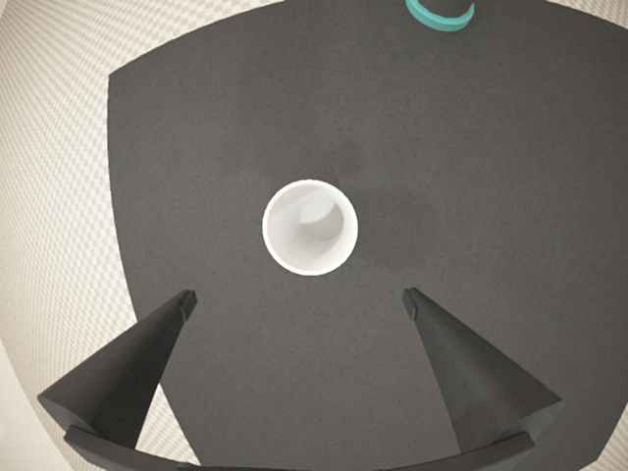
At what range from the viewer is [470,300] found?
0.306 m

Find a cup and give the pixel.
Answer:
(310, 227)

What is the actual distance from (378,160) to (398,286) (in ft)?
0.480

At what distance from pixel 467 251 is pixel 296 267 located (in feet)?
0.673

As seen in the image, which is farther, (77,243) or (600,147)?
(77,243)

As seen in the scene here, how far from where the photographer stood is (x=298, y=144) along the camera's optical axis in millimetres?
312

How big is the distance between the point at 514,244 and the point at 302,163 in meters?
0.278

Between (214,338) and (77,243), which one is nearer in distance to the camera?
(214,338)

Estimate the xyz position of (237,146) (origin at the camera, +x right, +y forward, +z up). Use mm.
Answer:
(-92, 323, 108)

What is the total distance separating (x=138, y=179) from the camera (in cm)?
35.0

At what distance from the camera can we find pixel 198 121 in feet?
1.070

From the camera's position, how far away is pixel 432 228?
0.994 ft

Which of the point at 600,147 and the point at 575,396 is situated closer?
the point at 600,147

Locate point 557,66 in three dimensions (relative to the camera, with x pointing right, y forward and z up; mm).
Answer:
(344, 241, 239)

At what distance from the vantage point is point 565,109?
0.250 m

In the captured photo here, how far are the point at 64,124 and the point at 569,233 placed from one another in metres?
2.279

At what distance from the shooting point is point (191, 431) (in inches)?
16.06

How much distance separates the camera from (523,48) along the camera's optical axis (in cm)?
24.8
